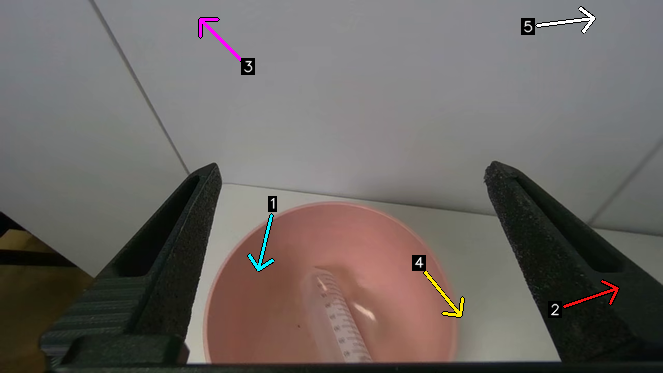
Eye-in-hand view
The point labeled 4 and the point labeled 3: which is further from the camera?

The point labeled 4.

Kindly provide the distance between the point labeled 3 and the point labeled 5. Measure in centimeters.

23.9 cm.

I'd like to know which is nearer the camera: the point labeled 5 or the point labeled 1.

The point labeled 5.

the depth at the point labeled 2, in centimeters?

6.8 cm.

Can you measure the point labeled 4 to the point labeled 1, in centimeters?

16.2 cm.

